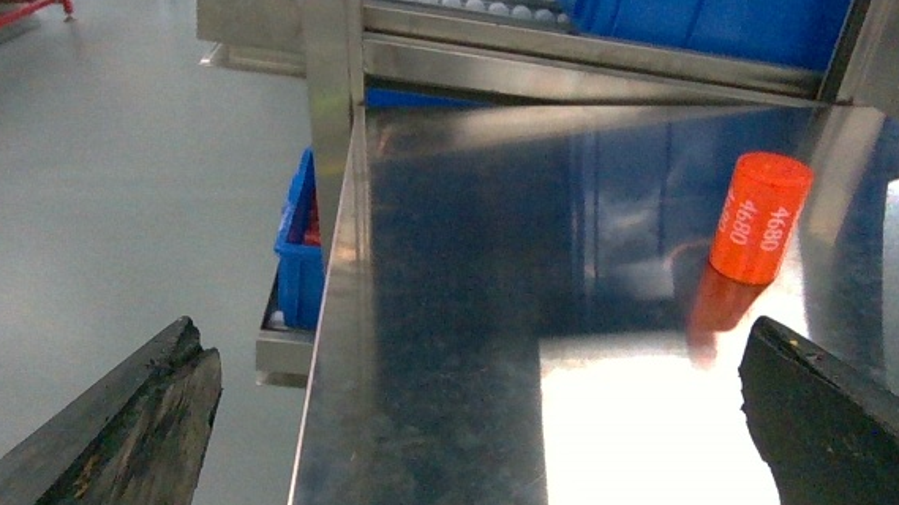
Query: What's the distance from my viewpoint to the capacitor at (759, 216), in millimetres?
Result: Maybe 427 mm.
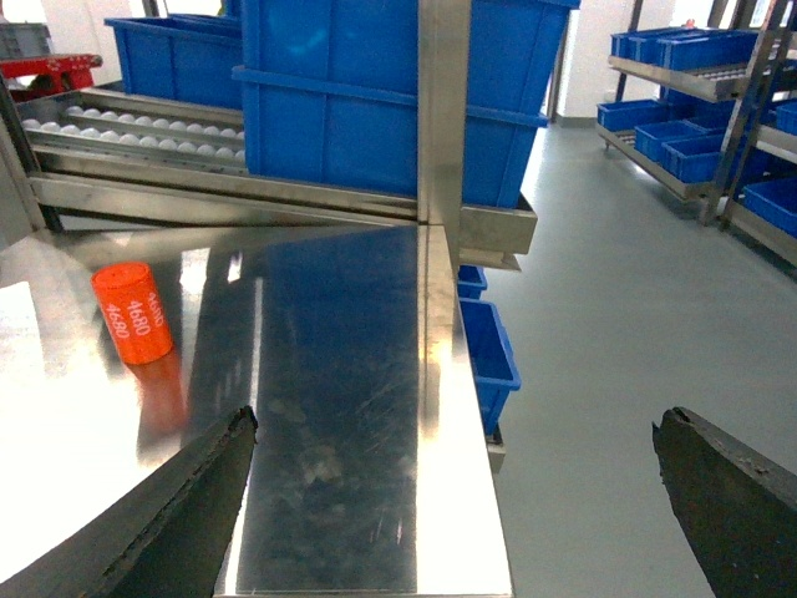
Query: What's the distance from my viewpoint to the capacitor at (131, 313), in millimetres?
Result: Maybe 432 mm.
